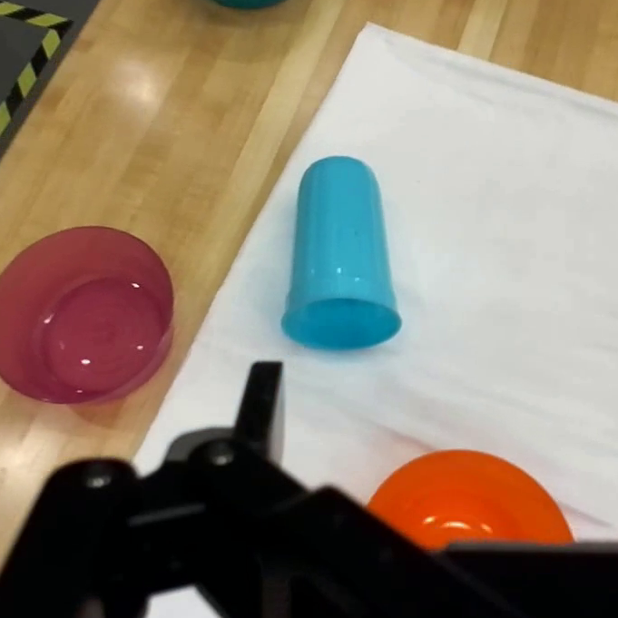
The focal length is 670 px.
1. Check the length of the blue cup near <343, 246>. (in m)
0.133 m
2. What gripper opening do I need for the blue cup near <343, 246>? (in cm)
6.2 cm
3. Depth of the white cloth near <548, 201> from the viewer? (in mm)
499 mm
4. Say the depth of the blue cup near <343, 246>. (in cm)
41.7 cm
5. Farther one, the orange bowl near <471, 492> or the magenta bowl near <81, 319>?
the magenta bowl
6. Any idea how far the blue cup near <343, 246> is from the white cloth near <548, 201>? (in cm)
17.9 cm
